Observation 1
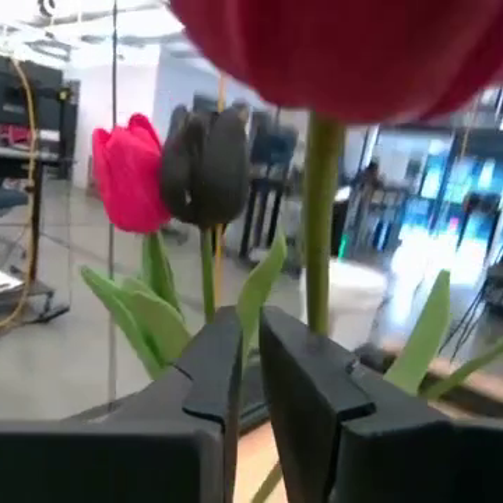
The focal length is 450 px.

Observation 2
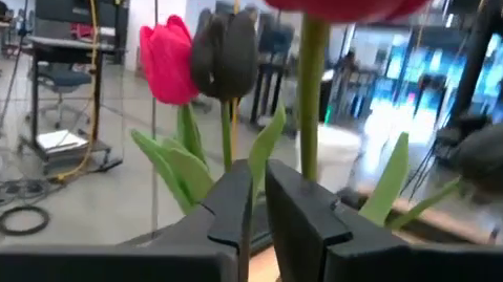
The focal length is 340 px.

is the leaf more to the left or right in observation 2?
Right
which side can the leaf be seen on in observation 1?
Right
